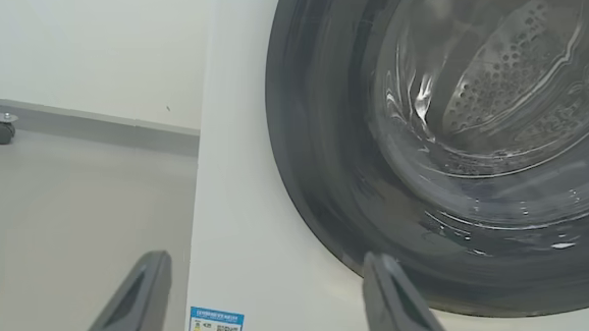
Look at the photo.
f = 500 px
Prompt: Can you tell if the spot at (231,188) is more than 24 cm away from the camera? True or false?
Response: true

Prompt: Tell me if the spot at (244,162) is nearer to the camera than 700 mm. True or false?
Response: true

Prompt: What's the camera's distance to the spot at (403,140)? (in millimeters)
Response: Roughly 500 mm.

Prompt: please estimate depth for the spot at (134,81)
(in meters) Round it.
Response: About 1.10 m from the camera.

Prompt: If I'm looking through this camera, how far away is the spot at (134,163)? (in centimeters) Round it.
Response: Roughly 111 cm from the viewpoint.

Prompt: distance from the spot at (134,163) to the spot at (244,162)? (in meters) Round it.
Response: ~0.70 m

